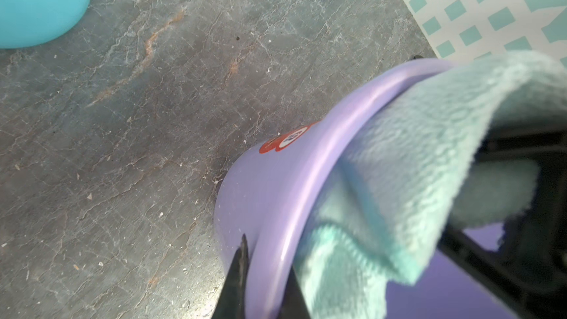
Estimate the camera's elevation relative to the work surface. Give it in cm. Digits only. 29.6
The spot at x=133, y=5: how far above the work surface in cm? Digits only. 0.0
